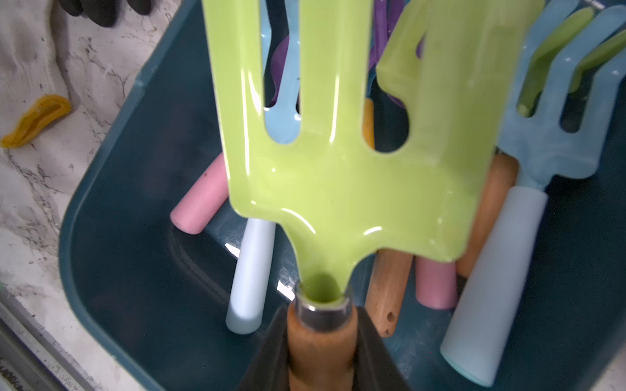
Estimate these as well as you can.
Assess if the spot at column 174, row 24 is at a larger distance from the camera than the hand rake at pixel column 340, row 190.
Answer:
Yes.
which of the spot at column 481, row 355 and the spot at column 231, row 375 does the camera see from farther away
Answer:
spot at column 231, row 375
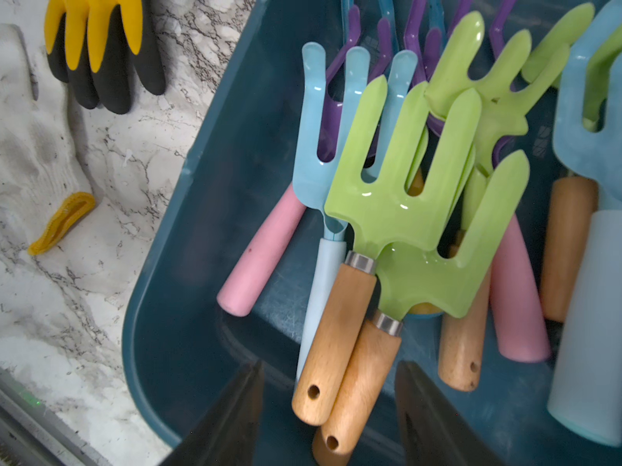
Assess if the knit glove at pixel column 15, row 141 is at a larger distance from the camera than the lime-green hand rake at pixel column 400, row 188.
Answer:
Yes.
which of the spot at column 334, row 313 and the spot at column 197, row 32 does the camera see from farther away
Answer:
spot at column 197, row 32
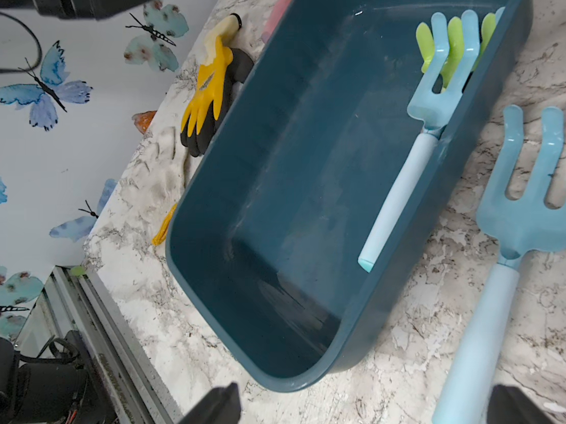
Assess if the spot at column 103, row 351 is at a larger distance from the camera than the spot at column 207, row 423.
Answer:
Yes.
which of the spot at column 58, row 158 and the spot at column 461, row 29 does the camera see from farther away
Answer:
spot at column 58, row 158
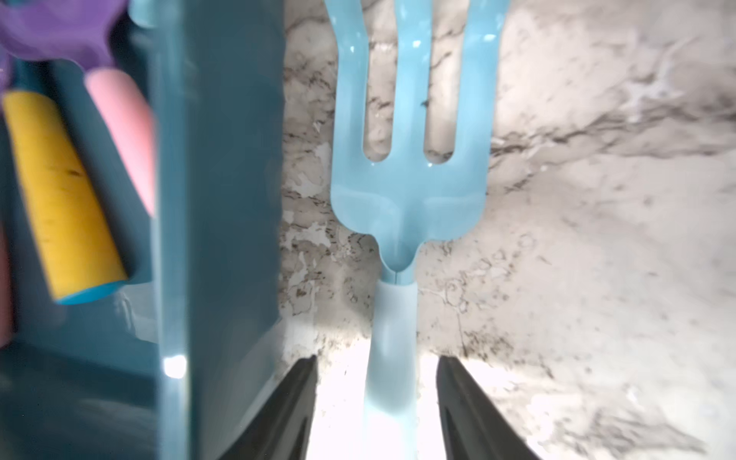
Assess if the spot at column 297, row 330 is at a larger distance from the camera than the blue rake at pixel column 410, row 199.
Answer:
Yes.
